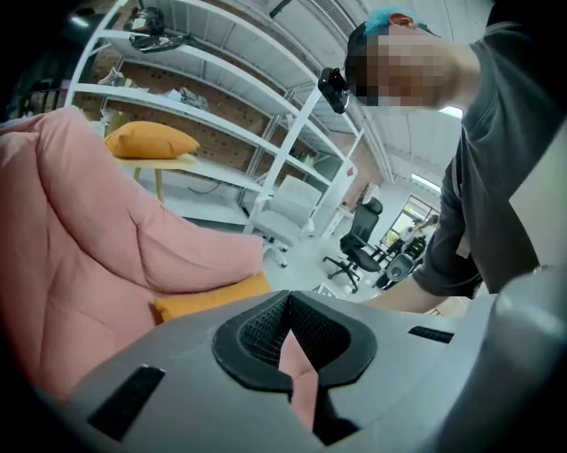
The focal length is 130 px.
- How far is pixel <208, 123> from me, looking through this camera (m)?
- ~1.173 m
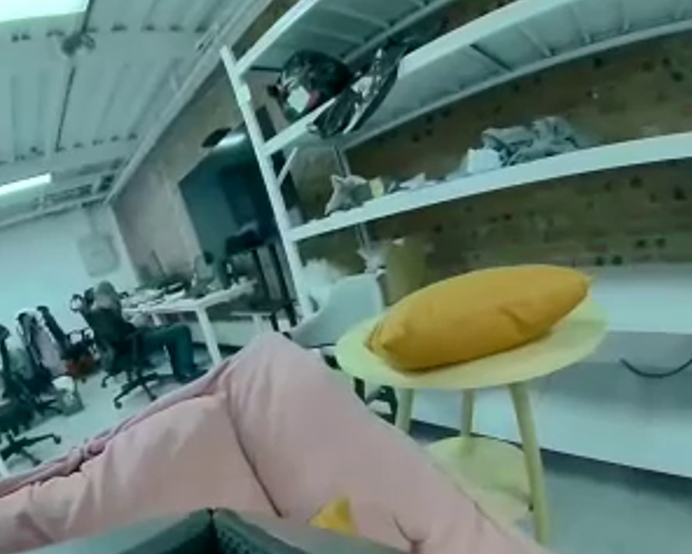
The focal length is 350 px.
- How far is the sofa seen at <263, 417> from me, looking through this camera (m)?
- ~0.400 m
